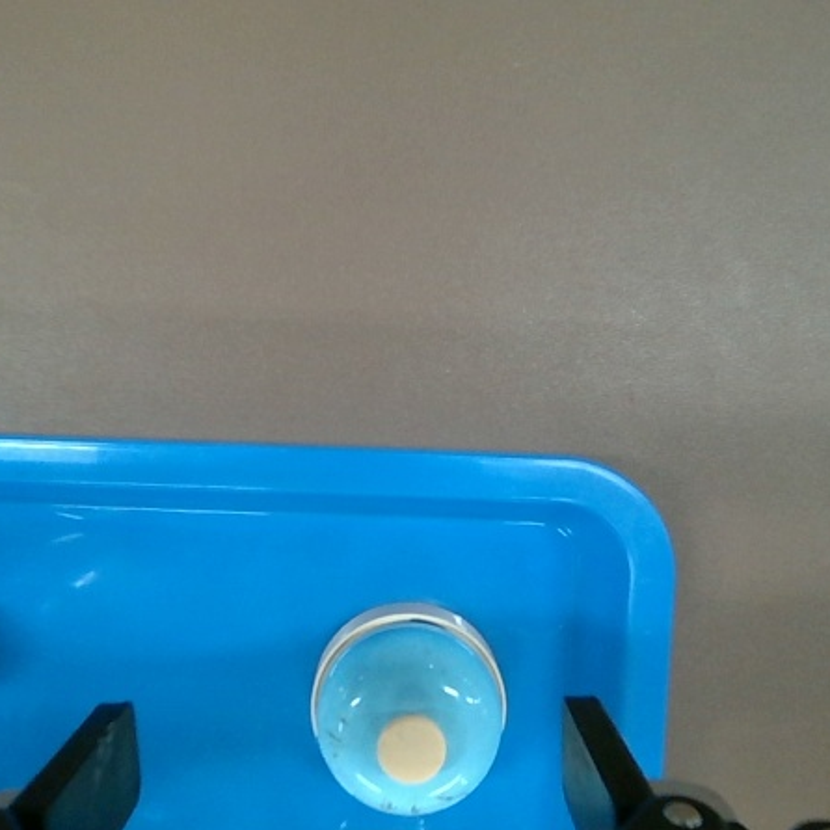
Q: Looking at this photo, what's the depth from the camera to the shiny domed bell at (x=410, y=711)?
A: 8.2 inches
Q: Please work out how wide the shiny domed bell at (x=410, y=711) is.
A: 2.4 inches
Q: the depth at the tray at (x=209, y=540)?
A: 9.6 inches
